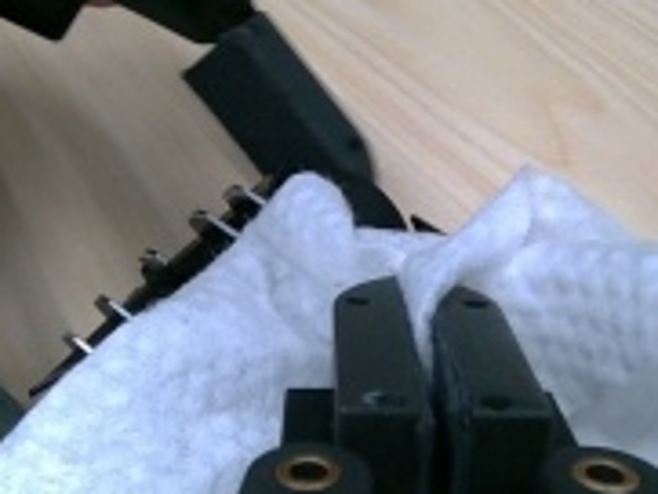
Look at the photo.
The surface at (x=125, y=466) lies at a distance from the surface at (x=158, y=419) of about 0.6 cm.
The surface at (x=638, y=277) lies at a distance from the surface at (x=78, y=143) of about 15.1 cm.
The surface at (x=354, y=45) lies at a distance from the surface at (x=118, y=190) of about 7.9 cm.
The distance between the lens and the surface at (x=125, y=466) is 8.4 cm.
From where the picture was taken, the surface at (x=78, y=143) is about 20.1 cm away.
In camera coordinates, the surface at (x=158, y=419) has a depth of 8.7 cm.
